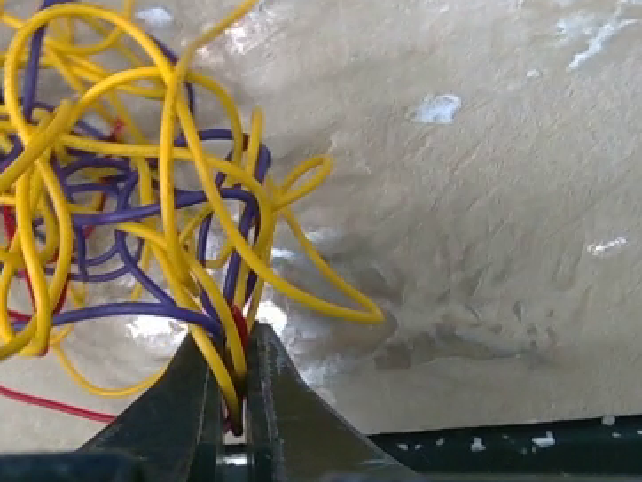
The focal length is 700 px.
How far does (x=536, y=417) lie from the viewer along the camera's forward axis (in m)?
0.157

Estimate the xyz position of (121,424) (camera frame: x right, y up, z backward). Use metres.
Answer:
(-0.026, -0.024, -0.088)

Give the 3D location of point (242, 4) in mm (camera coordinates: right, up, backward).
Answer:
(-18, 54, -160)

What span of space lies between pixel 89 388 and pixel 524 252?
118mm

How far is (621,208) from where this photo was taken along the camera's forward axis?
0.479ft

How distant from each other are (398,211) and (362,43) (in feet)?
0.123

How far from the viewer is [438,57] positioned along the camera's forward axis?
5.94 inches

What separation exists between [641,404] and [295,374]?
81 mm

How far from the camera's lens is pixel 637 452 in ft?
0.489

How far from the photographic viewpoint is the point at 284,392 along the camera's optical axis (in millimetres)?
102

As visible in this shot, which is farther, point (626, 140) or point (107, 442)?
point (626, 140)

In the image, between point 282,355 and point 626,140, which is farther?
point 626,140

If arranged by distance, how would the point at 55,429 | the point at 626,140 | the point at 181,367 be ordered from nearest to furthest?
the point at 181,367 < the point at 626,140 < the point at 55,429

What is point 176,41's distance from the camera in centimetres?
16.6

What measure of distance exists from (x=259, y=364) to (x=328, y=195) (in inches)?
2.25

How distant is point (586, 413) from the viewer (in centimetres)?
15.4

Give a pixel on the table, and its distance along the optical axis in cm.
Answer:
[586, 87], 14.4 cm

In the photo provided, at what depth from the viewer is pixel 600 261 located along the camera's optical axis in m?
0.148
